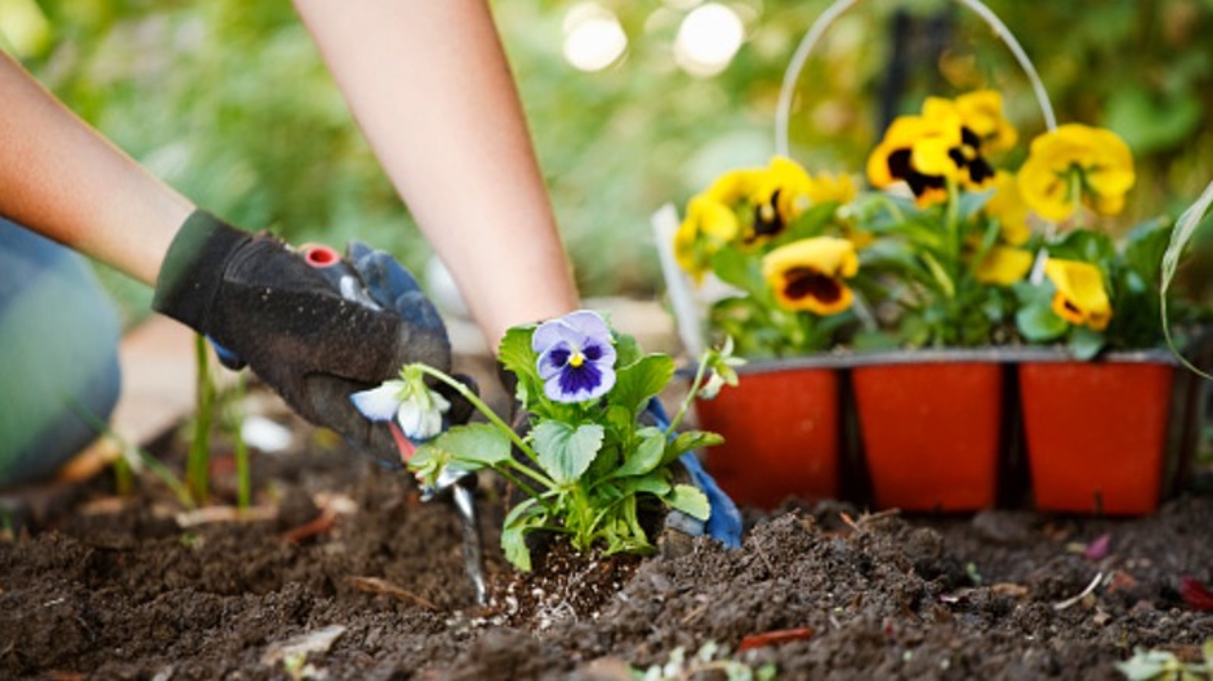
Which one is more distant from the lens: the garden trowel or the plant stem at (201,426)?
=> The plant stem
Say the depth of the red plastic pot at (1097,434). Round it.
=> 4 feet
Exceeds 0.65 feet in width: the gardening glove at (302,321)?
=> No
